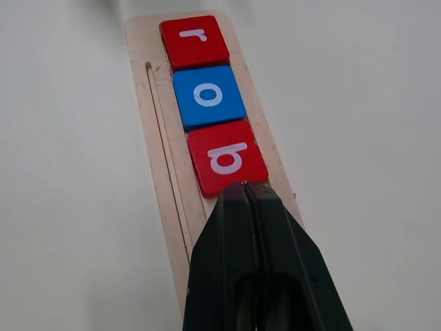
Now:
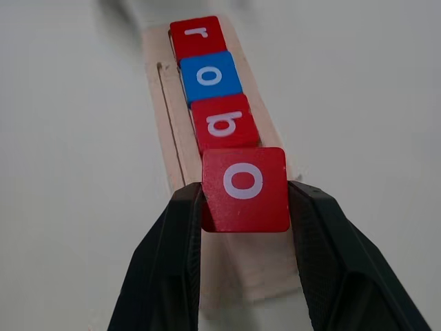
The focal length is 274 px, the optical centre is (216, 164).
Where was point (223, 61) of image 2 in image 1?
[224, 77]
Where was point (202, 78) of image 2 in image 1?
[201, 97]
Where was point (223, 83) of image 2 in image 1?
[224, 105]
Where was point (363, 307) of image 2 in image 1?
on the gripper
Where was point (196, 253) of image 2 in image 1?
on the gripper
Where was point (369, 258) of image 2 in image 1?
on the gripper
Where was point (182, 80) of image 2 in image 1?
[176, 95]
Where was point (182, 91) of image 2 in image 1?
[174, 107]
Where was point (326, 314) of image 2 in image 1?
on the gripper
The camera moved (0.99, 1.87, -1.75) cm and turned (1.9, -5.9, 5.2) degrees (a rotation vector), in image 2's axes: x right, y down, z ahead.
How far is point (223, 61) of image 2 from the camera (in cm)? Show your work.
In image 1: (224, 77)
Lens distortion: small
Corrected for the turn = (224, 77) rotated by (-1.9, 5.9, -5.2) degrees = (245, 85)
Parallax in y = 85 - 61 = 24 px
Pixels from centre = 85 - 164 = -79 px
Depth = (focal length * move down - pixels from centre * move ahead) / parallax = (274 * 1.87 - (-79) * (-1.75)) / 24 = (512.38 - 138.25) / 24 = 374.13 / 24 = 15.6 cm
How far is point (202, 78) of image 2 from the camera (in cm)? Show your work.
In image 1: (201, 97)
Lens distortion: small
Corrected for the turn = (201, 97) rotated by (-1.9, 5.9, -5.2) degrees = (224, 107)
Parallax in y = 107 - 78 = 29 px
Pixels from centre = 107 - 164 = -57 px
Depth = (focal length * move down - pixels from centre * move ahead) / parallax = (274 * 1.87 - (-57) * (-1.75)) / 29 = (512.38 - 99.75) / 29 = 412.63 / 29 = 14.2 cm
